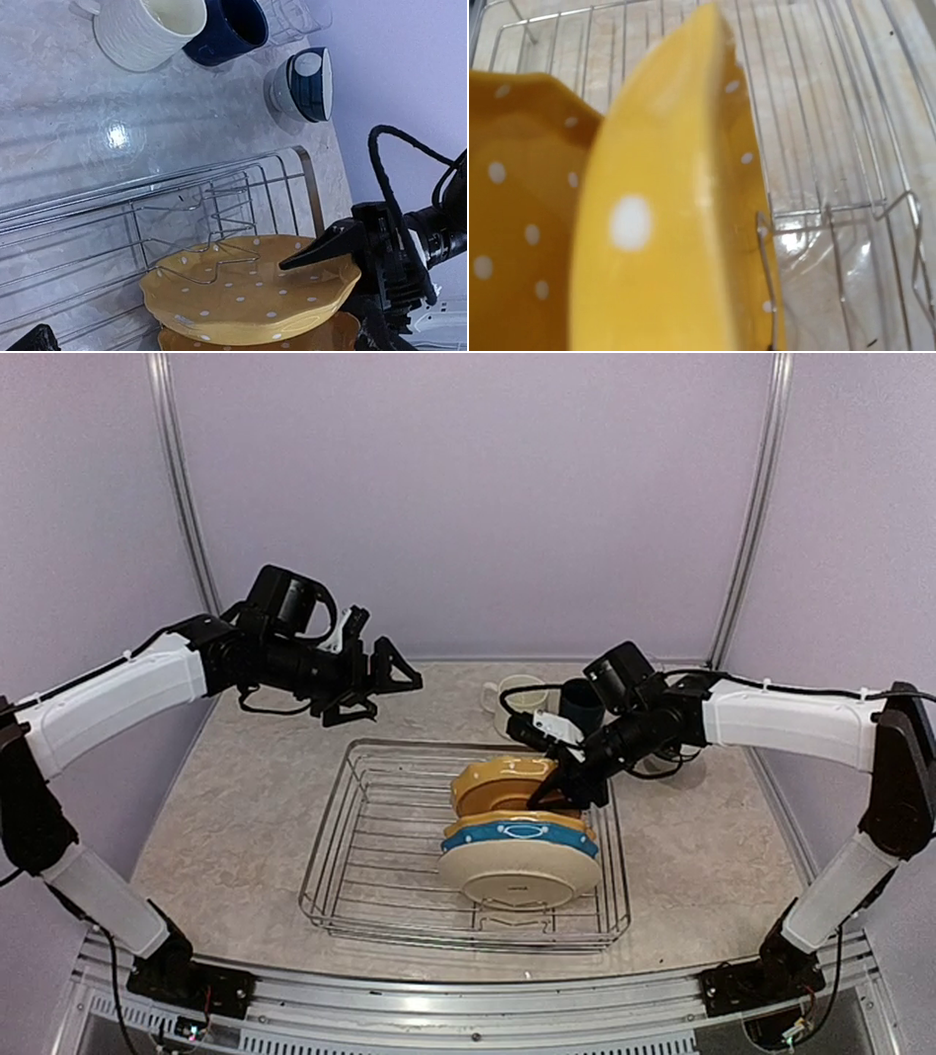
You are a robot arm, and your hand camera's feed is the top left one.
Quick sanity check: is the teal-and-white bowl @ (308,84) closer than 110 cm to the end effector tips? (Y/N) Y.
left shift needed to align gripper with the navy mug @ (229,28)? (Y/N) N.
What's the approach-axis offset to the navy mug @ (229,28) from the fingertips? About 34.6 cm, forward only.
